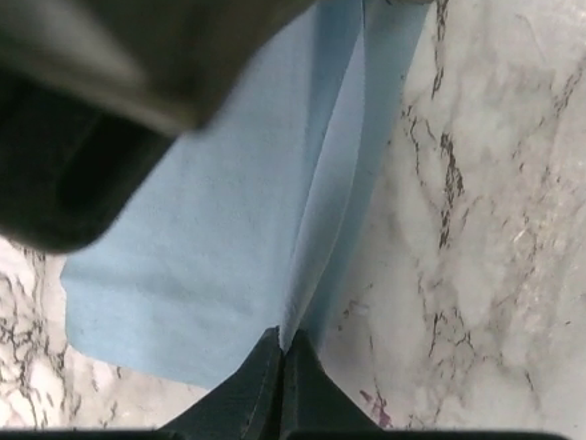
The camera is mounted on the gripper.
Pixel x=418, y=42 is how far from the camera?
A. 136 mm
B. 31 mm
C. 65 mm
A. 136 mm
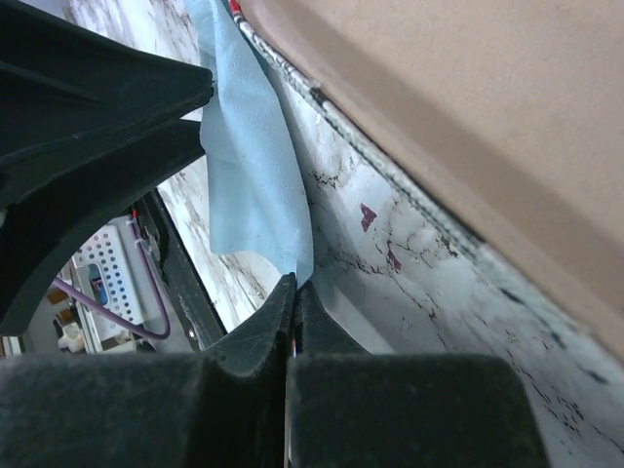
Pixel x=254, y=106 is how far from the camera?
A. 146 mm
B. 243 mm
A. 146 mm
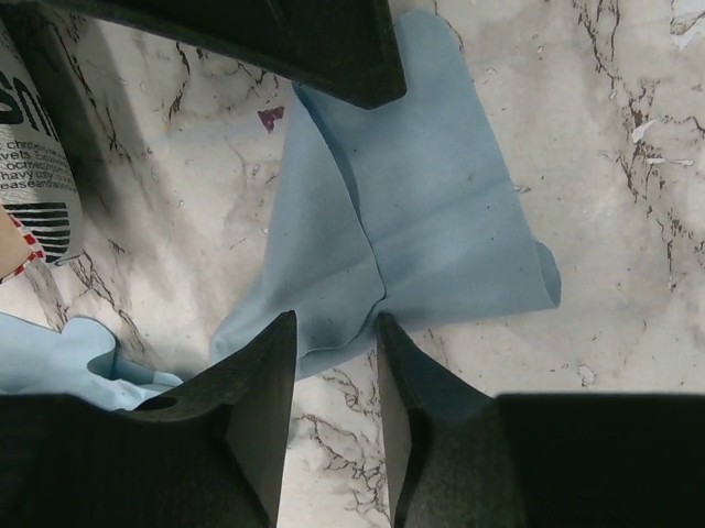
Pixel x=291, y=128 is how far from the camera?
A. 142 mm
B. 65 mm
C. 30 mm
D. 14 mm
A. 142 mm
